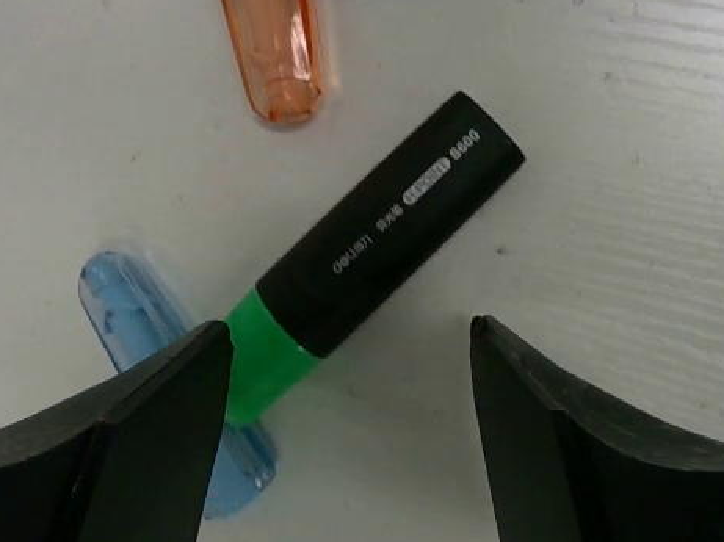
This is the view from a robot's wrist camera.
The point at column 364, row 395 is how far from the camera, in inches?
6.8

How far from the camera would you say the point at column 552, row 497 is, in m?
0.084

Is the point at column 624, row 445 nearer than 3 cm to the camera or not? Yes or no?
No

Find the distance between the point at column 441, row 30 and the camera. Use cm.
15.3

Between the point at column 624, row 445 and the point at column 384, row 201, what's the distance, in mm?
91

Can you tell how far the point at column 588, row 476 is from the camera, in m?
0.069

